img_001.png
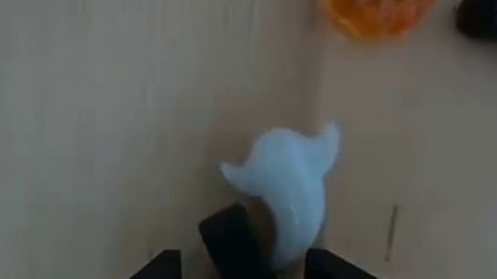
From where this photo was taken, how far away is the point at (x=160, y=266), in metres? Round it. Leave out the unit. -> 0.09
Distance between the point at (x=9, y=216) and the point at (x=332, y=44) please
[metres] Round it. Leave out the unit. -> 0.08
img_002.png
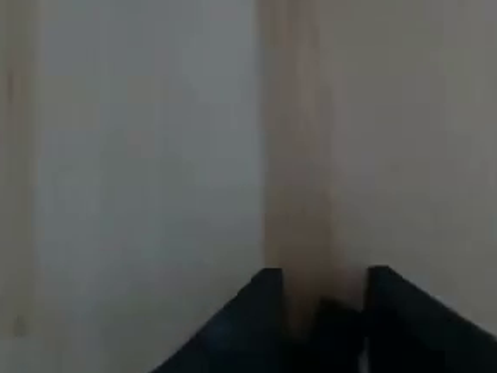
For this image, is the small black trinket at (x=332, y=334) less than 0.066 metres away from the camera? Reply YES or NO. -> NO
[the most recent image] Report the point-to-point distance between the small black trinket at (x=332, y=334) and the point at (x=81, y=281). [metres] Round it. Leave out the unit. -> 0.05
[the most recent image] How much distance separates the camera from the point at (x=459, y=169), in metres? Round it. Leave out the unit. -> 0.10
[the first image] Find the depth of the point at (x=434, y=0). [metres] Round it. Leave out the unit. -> 0.11
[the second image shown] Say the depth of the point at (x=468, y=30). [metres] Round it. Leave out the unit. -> 0.11
